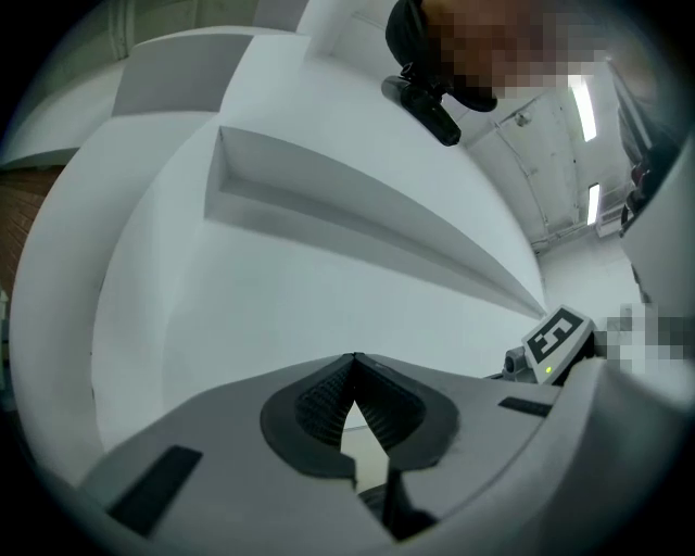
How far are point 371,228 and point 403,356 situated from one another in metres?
0.421

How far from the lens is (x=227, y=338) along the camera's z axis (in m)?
0.283

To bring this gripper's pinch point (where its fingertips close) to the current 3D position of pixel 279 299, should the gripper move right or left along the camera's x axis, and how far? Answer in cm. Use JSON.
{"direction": "left", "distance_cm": 16.8}

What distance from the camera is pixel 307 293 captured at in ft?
1.268

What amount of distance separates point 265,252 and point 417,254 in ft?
1.699

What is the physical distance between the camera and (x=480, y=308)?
0.757 metres

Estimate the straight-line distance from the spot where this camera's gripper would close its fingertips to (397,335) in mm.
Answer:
407

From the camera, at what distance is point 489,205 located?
90.4 cm

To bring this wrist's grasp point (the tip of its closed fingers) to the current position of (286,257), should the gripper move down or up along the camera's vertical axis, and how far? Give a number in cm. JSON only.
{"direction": "up", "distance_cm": 9.7}

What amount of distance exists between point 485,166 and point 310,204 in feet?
7.972

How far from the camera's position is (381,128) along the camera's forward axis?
480 mm

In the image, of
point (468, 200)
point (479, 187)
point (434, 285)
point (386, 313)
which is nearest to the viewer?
point (386, 313)

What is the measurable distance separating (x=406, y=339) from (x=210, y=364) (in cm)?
52.0

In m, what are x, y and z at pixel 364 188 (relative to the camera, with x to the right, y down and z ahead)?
(0.037, -0.227, 0.394)

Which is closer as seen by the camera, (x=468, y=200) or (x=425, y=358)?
(x=425, y=358)

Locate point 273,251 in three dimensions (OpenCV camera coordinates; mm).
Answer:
(-186, -59, 373)

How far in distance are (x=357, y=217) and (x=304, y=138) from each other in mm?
276

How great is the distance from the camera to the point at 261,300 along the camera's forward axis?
335 millimetres

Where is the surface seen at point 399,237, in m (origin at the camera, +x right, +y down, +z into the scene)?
(0.178, -0.141, 0.575)

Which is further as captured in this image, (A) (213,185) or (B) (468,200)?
(B) (468,200)

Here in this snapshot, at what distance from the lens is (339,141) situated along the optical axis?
13.65 inches

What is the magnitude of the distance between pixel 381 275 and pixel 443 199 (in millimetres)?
364

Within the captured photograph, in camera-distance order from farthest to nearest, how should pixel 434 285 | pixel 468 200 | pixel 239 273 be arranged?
pixel 468 200 > pixel 434 285 > pixel 239 273

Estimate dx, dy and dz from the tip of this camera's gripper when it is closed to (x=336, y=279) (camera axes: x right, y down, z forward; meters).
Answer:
(-0.045, -0.044, 0.318)

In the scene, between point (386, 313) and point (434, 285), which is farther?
point (434, 285)

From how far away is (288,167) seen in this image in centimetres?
34.3

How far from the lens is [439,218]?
1.518 feet
